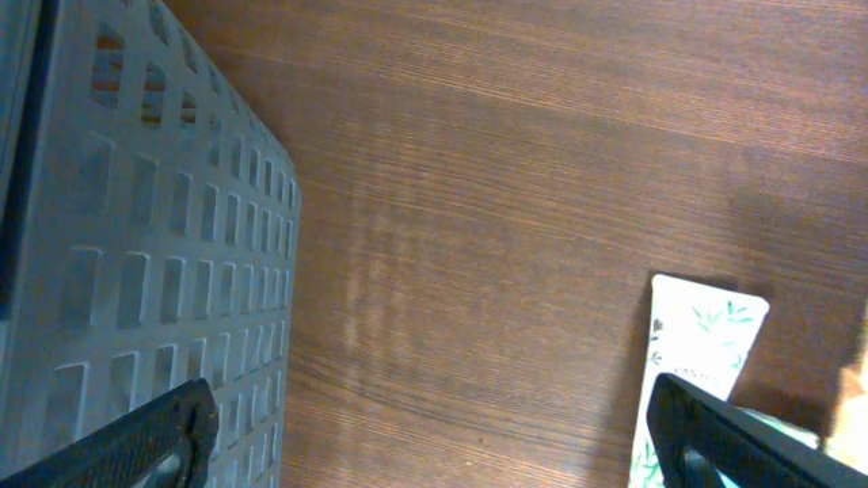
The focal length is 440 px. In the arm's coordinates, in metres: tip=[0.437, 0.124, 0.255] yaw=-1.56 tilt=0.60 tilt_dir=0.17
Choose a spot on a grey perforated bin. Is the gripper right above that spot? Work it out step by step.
Grey perforated bin: pixel (152, 278)
Where the gripper would land: (469, 331)
Gap right in the picture ≈ -0.115 m
Gap up in the picture ≈ 0.030 m
Picture right, in the arm's axes = (cos(yaw), sin(yaw)) = (cos(-1.56), sin(-1.56)) = (0.011, -1.000)
Picture up, in the arm's axes = (-sin(yaw), cos(yaw)) = (1.000, 0.011)
Move = gap right × picture right + gap up × picture up = -0.115 × (0.011, -1.000) + 0.030 × (1.000, 0.011) = (0.029, 0.115) m
Target = tip + move = (0.437, 0.124) + (0.029, 0.115) = (0.466, 0.239) m
Distance to move = √(0.029² + 0.115²) = 0.119 m
Lined up (within 0.02 m)? 0.119 ≥ 0.02, so no
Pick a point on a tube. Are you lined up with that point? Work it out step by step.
Tube: pixel (707, 317)
Where the gripper would land: (469, 331)
Gap right in the picture ≈ 0.180 m
Gap up in the picture ≈ 0.012 m
Picture right, in the arm's axes = (cos(yaw), sin(yaw)) = (cos(-1.56), sin(-1.56)) = (0.011, -1.000)
Picture up, in the arm's axes = (-sin(yaw), cos(yaw)) = (1.000, 0.011)
Move = gap right × picture right + gap up × picture up = 0.180 × (0.011, -1.000) + 0.012 × (1.000, 0.011) = (0.014, -0.180) m
Target = tip + move = (0.437, 0.124) + (0.014, -0.180) = (0.451, -0.056) m
Distance to move = √(0.014² + (-0.180)²) = 0.181 m
Lined up (within 0.02 m)? 0.181 ≥ 0.02, so no
